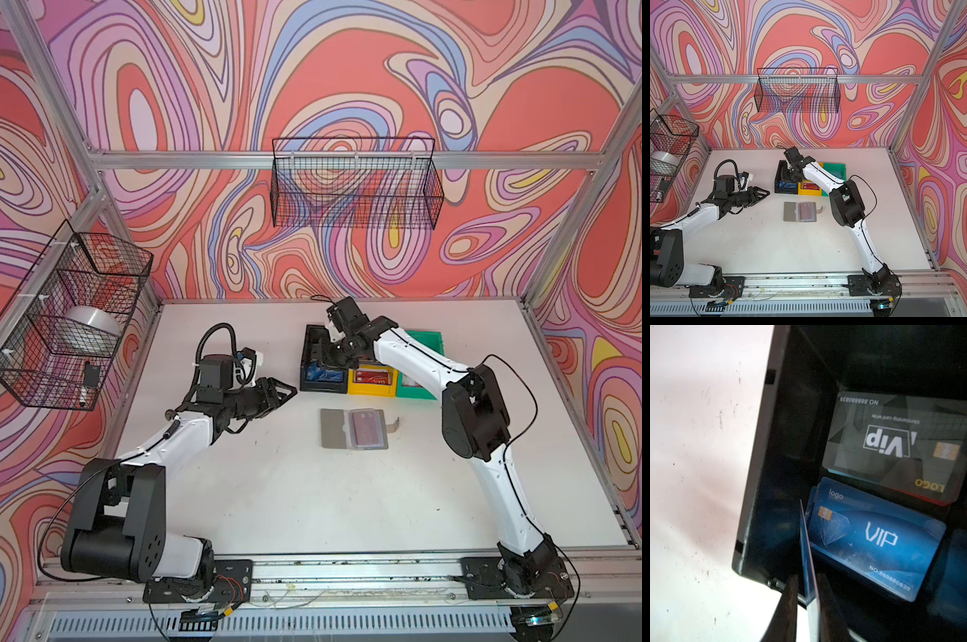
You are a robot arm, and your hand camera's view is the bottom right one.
- Which way is the blue VIP card seen at (873, 541) from the fingertips, left or right, and how far in m?
- Right by 0.048 meters
- Along the approach vector, what's the offset from the TCP to the black VIP card seen at (901, 446) in m?
- 0.050 meters
- Could you tell me the side and height adjustment to line the gripper up with the black bin seen at (766, 462) in m?
- Left by 0.021 meters, then up by 0.054 meters
- Please check if the fingers are aligned to the black VIP card seen at (901, 446) within 0.04 meters.
- No
- Is the gripper going to be short of the blue VIP card seen at (873, 541) even after moving 0.05 meters in the direction it points?
- No
